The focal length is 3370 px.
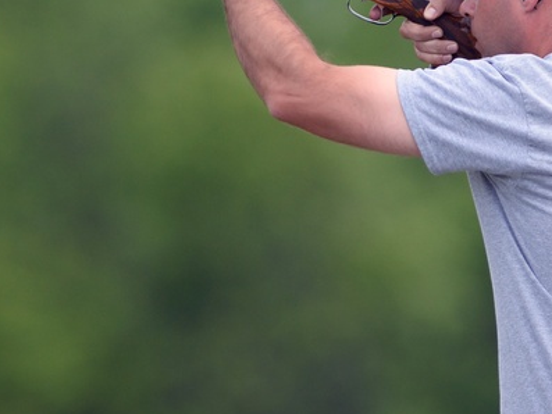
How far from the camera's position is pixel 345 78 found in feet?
26.2

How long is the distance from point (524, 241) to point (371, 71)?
1.90ft

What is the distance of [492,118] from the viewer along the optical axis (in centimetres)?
775

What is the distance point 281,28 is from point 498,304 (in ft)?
2.79

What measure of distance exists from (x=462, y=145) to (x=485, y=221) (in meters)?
0.36

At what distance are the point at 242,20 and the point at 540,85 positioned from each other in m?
0.85

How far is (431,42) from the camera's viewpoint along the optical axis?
9483 millimetres

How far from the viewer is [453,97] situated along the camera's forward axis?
7792 millimetres

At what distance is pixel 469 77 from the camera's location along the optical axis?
7872 mm

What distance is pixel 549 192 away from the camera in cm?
781

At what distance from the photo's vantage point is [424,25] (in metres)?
9.53

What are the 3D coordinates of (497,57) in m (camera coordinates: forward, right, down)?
(8.06, 0.53, -0.36)

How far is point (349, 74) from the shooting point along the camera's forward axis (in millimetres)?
8047

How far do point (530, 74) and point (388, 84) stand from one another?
1.10 ft

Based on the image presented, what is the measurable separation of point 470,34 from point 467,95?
5.11 feet

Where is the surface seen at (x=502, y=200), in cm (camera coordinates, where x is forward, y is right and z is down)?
(802, 54, -1)

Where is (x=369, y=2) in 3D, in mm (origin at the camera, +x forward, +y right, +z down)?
(9835, 272, -598)

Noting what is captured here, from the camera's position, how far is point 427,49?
9.50m
